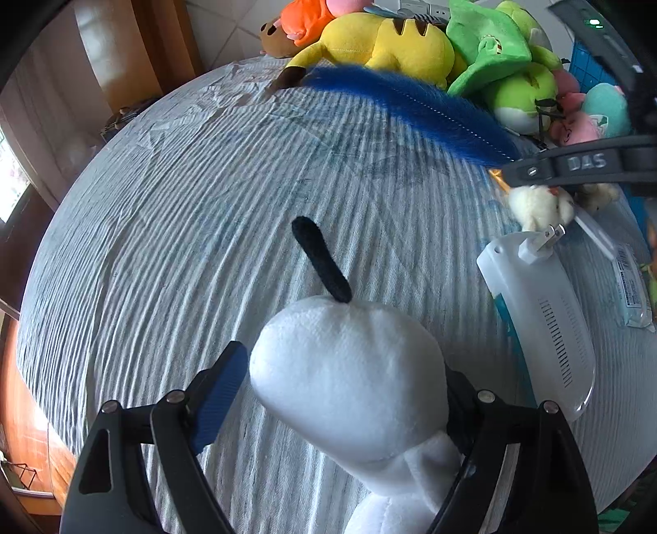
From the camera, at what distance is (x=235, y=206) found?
0.177 m

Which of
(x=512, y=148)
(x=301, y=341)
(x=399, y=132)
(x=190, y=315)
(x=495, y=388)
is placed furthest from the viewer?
(x=399, y=132)

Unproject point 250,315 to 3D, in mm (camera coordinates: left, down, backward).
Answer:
(43, 21, -134)

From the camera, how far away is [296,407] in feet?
0.222

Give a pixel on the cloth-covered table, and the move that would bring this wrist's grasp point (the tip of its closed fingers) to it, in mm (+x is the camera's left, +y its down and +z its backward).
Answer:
(164, 205), offset (151, -102, -60)

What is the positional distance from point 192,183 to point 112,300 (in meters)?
0.127

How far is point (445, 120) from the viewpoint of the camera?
0.187 m

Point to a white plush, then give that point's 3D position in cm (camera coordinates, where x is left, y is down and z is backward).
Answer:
[349,377], at (-0.6, 2.7, -6.5)

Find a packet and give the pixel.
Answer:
[632,287]

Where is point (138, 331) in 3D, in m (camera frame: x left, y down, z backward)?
(0.128, 0.036, -0.133)

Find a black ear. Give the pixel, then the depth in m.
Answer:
(320, 263), 0.081 m

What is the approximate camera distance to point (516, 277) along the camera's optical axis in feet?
0.340

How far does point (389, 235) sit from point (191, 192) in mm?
173

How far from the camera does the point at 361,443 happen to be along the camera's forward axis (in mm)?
61

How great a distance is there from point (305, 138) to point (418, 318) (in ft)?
0.626

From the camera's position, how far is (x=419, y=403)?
62 millimetres

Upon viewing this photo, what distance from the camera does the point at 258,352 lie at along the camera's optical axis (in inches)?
2.99

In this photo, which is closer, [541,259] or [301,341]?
[301,341]

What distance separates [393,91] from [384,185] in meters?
0.135

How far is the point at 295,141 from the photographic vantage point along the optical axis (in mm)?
214

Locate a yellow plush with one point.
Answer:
(393, 44)

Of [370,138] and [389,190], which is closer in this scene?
[389,190]
